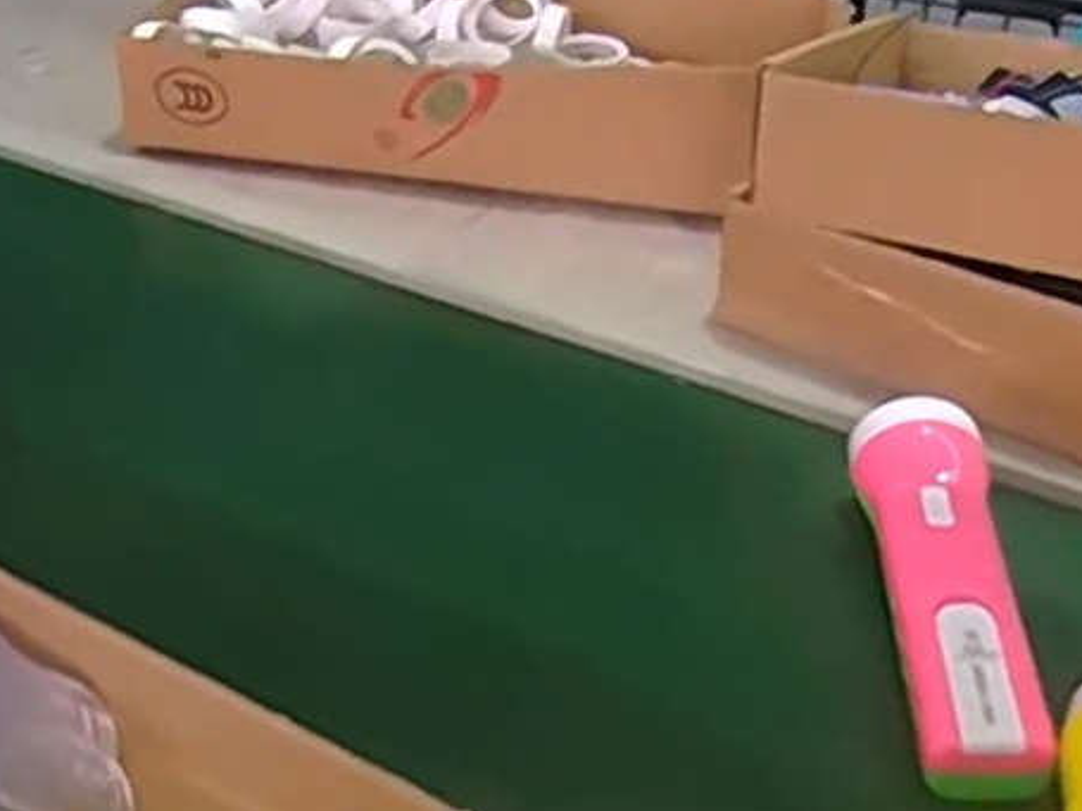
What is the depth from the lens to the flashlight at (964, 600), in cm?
54.3
